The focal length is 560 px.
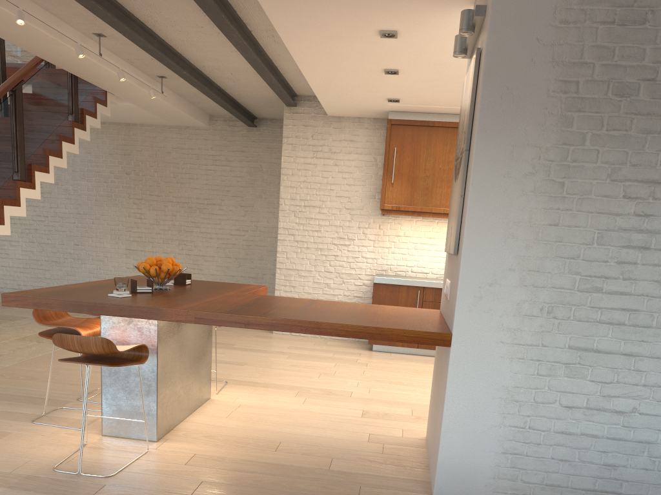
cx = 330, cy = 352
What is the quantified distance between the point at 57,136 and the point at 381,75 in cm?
369

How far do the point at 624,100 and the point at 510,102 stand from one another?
1.65 feet

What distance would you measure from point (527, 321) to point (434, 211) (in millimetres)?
4091

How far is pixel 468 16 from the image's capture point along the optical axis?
2.83m

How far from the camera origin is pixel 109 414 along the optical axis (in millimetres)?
3586

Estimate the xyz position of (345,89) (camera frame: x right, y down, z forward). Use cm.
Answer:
(15, -265, 567)

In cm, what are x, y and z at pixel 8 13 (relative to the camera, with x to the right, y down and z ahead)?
(-249, -262, 434)

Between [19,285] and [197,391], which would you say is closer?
[197,391]

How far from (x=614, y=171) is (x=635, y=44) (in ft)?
1.80

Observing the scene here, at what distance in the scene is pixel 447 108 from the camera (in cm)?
617

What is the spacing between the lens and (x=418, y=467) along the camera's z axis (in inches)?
137

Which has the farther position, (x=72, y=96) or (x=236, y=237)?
(x=236, y=237)

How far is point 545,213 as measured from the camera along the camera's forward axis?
8.89 feet

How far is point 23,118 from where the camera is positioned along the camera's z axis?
5.67 meters

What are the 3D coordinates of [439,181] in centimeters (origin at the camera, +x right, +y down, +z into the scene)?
(128, -200, 657)

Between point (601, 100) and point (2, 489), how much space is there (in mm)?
3443

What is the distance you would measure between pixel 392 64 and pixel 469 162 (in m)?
2.45

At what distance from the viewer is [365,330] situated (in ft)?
9.62

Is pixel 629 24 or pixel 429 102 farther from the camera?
pixel 429 102

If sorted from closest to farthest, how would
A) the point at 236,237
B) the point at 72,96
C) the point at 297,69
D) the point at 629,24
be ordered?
the point at 629,24 → the point at 297,69 → the point at 72,96 → the point at 236,237

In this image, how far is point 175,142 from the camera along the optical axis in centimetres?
883

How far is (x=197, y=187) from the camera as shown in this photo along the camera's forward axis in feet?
29.3

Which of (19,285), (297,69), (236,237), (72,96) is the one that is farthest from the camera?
(19,285)
